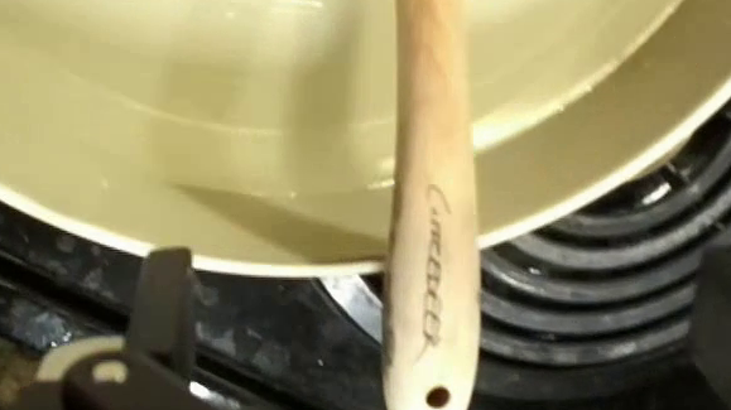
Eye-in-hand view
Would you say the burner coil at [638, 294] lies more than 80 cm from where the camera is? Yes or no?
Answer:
No.
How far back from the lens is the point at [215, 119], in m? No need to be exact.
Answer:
0.26 m.
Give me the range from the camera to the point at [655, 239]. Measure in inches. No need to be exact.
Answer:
13 in.
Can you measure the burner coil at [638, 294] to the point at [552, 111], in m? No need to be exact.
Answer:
0.09 m.
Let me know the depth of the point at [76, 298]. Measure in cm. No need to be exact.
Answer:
28 cm.
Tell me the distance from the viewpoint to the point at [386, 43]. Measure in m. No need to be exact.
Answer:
0.26 m.
